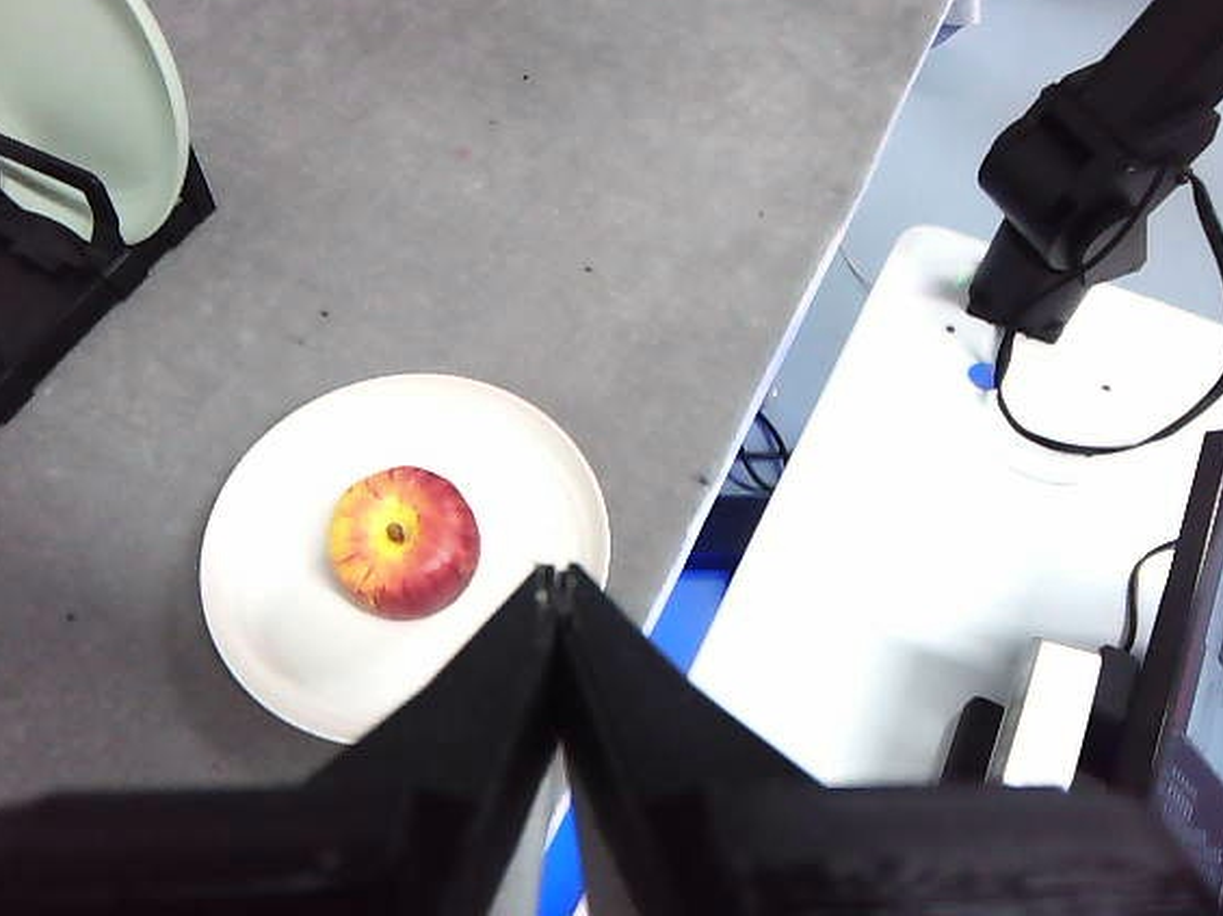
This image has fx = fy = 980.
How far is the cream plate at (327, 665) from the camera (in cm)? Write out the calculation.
Real span ≈ 20.0 cm
Edge pixels: (216, 645), (557, 427)
Apparent span = √((557 − 216)² + (645 − 427)²) = 405 px
Distance = focal length × real span ÷ apparent span = 980 × 20.0 ÷ 405 = 48.4 cm
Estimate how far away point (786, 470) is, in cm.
53.8
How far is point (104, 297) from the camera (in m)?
0.58
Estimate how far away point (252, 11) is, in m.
0.73
